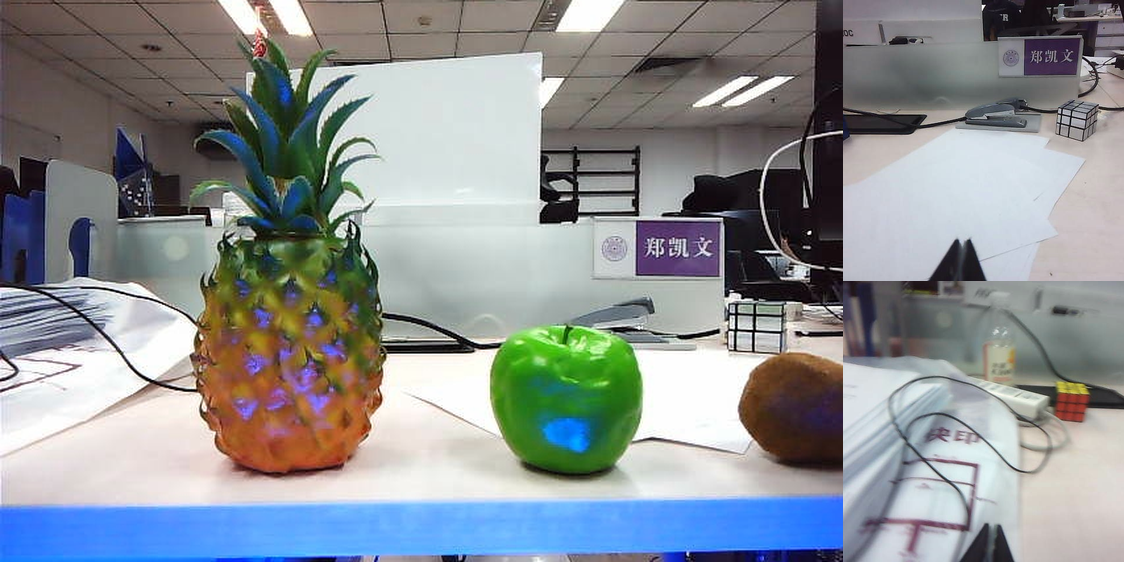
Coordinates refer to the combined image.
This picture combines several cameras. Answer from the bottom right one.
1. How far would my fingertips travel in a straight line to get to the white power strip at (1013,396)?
About 39.5 cm.
